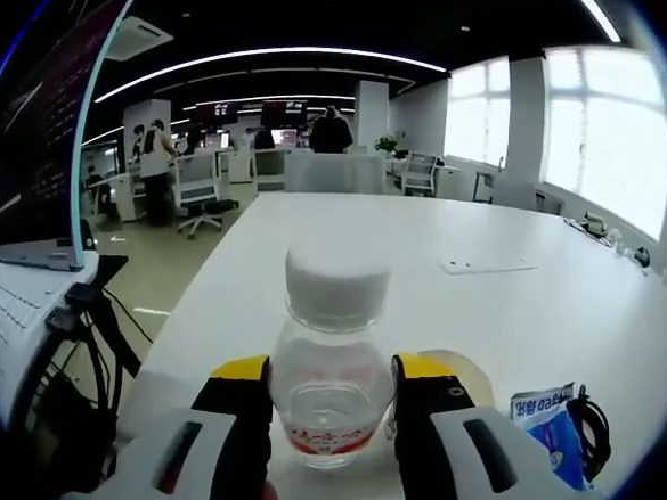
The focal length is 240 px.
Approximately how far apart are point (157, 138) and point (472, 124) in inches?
178.62

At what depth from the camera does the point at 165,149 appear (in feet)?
7.077

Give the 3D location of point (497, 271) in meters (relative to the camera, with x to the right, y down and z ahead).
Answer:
(0.335, 0.044, 0.408)

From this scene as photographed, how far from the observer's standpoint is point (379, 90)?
4.884 m

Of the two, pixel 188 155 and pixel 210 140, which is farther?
pixel 210 140

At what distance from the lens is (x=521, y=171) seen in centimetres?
221.0

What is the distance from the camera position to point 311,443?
83 mm

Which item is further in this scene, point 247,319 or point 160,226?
point 160,226

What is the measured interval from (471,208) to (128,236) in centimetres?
359.2

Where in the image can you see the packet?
(551,419)

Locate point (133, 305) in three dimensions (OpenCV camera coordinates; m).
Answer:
(-1.446, 0.402, 1.263)

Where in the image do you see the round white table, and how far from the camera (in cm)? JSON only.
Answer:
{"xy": [474, 311], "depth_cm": 30.2}

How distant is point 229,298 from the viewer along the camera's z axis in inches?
12.32

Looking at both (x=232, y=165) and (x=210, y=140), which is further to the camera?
(x=232, y=165)

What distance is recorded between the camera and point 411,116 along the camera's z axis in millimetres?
5073

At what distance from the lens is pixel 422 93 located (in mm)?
4397

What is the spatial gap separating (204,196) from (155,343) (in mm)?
2453

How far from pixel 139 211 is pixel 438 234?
3.754 metres

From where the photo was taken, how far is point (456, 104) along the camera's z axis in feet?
11.082

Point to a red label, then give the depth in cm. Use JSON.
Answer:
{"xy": [332, 442], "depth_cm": 8.1}
